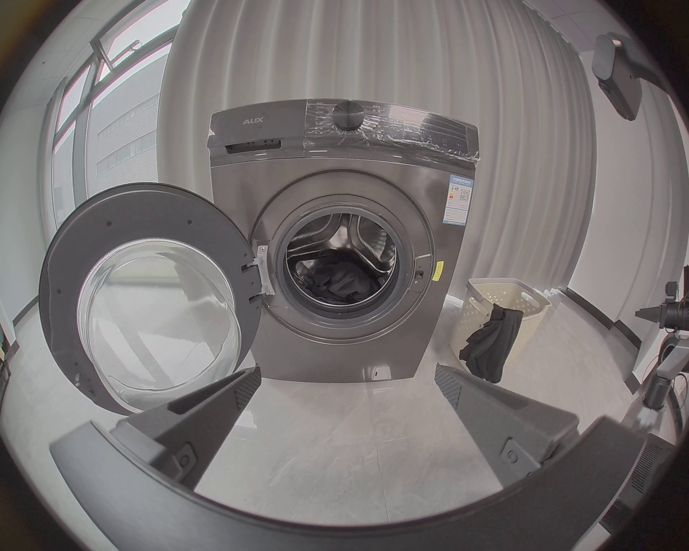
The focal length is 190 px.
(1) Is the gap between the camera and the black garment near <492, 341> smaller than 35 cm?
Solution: no
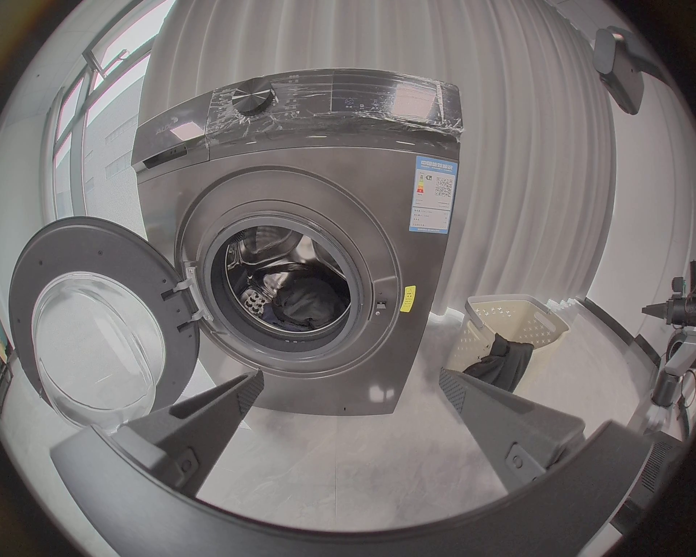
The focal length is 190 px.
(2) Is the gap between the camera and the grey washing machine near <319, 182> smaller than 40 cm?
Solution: yes
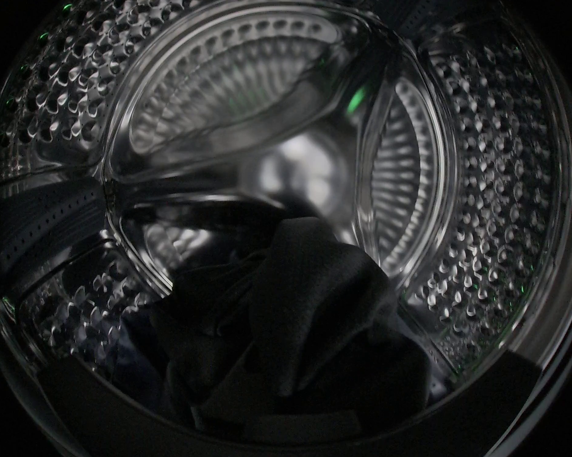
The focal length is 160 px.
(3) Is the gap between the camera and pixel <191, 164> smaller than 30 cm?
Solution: yes
